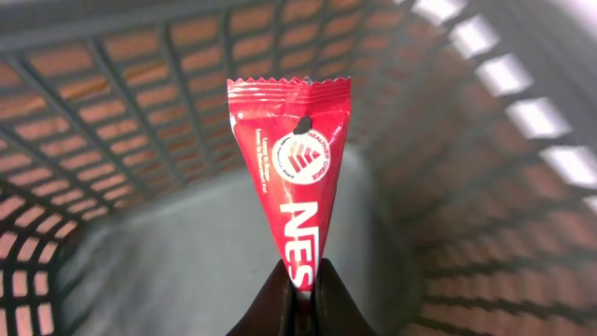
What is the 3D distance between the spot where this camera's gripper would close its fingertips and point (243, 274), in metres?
0.252

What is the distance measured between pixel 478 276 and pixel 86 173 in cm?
34.7

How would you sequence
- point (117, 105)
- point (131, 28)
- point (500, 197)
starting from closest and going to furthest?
point (131, 28) < point (117, 105) < point (500, 197)

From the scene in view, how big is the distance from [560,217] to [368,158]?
20.8cm

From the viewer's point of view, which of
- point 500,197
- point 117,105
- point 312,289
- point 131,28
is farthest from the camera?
point 500,197

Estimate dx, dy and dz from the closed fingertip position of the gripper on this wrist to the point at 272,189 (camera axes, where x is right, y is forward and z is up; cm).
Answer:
(-0.6, -1.8, 2.8)

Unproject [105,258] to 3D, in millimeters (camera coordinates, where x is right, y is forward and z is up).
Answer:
(-205, 316, -94)

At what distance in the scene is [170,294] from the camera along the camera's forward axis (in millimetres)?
311

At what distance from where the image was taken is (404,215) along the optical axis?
1.147 ft

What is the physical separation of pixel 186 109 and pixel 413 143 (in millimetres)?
213

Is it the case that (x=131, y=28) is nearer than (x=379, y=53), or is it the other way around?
(x=131, y=28)

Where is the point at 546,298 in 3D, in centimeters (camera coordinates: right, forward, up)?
(16.6, 20.2, -8.8)

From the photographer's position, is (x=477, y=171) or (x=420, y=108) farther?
(x=420, y=108)

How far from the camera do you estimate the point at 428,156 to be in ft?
0.944

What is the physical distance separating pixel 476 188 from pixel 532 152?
0.185 feet

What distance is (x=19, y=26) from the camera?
0.141 metres

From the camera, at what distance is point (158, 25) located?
0.172 m

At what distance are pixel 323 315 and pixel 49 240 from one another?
0.333 meters

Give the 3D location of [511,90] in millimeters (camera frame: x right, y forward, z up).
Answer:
(141, 200, 52)

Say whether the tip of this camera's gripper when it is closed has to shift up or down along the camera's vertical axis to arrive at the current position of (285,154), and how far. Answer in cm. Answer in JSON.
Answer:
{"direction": "up", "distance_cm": 3.7}

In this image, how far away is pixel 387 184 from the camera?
1.186 feet

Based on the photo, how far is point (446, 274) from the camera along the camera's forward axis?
304 millimetres

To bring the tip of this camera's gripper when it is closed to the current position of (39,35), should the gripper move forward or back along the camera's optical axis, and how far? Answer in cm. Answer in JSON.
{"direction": "forward", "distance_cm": 5.3}

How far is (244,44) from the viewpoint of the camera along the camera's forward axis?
0.212 metres

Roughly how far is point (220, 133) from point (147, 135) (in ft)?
0.215

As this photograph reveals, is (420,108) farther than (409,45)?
Yes

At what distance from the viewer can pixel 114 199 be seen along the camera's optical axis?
0.990ft
